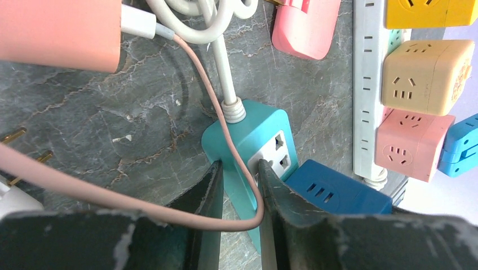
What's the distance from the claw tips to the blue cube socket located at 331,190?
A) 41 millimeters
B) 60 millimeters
B)
